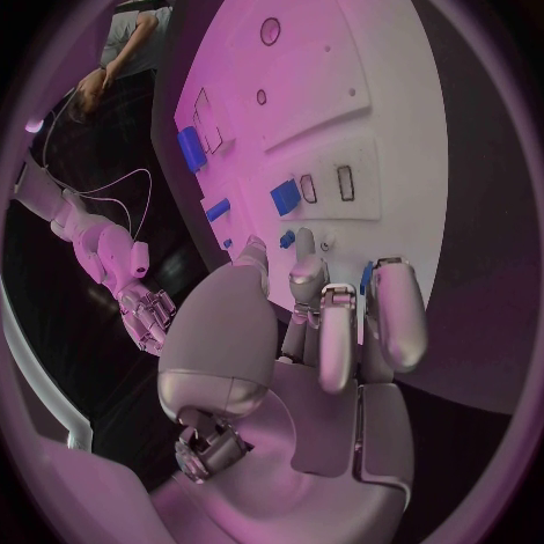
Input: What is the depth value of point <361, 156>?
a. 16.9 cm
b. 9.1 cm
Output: b.
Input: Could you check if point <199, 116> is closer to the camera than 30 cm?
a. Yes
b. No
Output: a.
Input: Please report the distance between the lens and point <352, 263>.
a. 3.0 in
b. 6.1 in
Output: b.
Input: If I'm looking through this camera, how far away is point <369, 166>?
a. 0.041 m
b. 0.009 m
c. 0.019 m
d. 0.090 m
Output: d.
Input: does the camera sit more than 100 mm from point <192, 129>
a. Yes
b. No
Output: a.
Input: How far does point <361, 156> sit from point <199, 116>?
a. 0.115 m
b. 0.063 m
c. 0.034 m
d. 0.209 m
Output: d.
